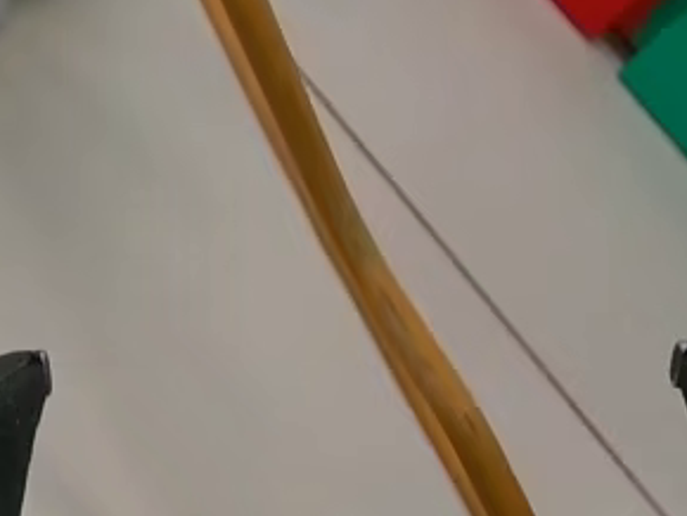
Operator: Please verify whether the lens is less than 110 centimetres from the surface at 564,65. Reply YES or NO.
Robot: YES
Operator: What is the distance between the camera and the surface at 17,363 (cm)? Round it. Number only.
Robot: 9
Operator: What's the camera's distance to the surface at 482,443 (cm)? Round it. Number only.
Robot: 10
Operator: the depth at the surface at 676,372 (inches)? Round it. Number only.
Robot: 4
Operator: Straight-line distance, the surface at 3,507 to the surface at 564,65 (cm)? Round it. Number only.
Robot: 45
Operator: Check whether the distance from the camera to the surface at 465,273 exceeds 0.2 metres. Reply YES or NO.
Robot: YES
